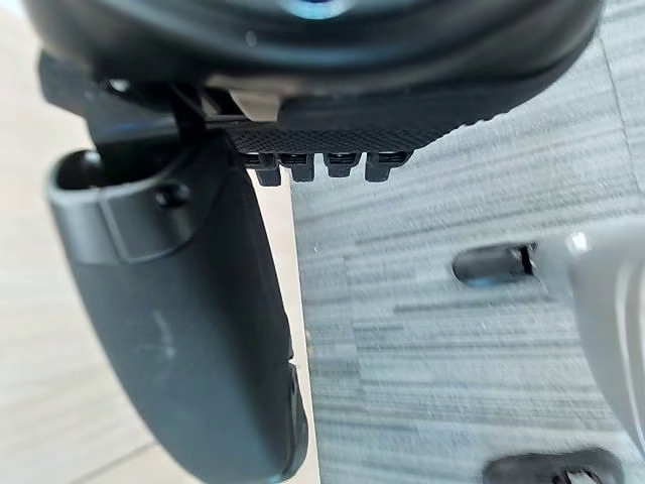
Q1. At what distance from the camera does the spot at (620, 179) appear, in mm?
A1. 467 mm.

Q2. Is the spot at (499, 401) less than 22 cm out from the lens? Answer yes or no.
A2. No.

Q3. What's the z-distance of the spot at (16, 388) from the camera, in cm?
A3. 25 cm.

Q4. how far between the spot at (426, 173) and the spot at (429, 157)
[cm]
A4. 3 cm.

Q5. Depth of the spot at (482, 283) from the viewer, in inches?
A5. 21 in.

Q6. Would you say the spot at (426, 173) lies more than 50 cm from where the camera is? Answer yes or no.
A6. Yes.

